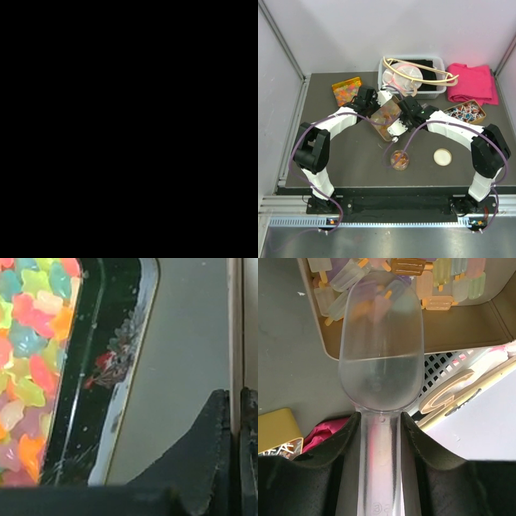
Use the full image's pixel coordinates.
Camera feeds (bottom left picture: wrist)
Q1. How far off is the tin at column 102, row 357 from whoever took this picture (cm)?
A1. 25 cm

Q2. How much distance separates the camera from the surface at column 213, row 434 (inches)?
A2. 4 in

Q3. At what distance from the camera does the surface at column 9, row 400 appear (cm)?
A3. 32 cm

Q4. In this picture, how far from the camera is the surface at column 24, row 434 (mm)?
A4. 321 mm

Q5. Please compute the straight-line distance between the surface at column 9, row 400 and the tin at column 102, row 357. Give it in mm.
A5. 98 mm

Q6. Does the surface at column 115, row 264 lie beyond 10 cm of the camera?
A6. yes

